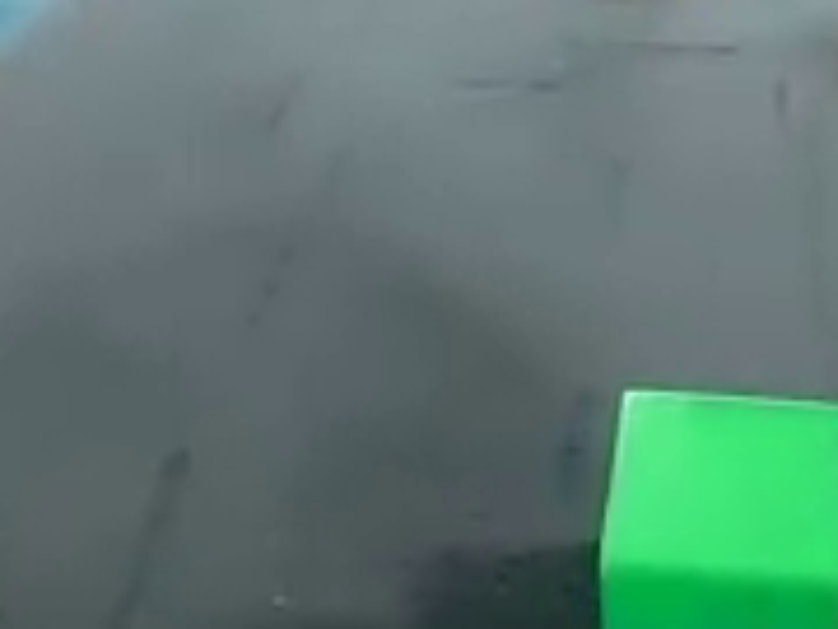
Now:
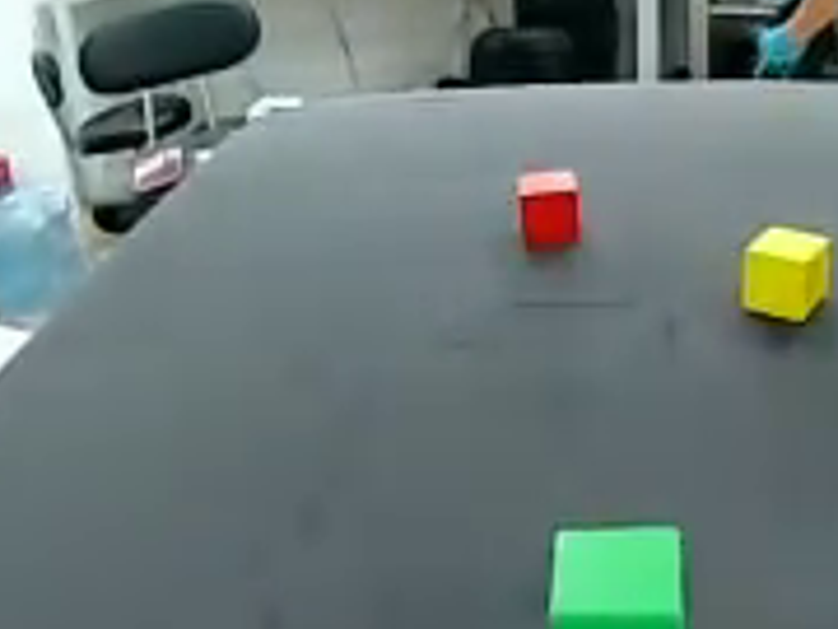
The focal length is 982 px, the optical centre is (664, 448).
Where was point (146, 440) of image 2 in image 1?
[72, 204]
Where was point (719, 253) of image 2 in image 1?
out of view
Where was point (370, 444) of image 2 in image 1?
[362, 215]
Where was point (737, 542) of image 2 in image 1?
out of view
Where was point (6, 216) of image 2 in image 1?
out of view
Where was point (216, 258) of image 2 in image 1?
out of view
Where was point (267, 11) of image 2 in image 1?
out of view
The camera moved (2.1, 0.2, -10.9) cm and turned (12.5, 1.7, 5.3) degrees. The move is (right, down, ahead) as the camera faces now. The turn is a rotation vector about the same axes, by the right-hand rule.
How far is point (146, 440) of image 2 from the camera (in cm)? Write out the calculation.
Match in image 1: (72, 204)
Lens distortion: too large to triangulate
Estimated depth ≈ 37.5 cm
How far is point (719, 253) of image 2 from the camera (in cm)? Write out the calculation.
Match in image 1: out of view, so can't triangulate
Estimated depth ≈ 49.9 cm
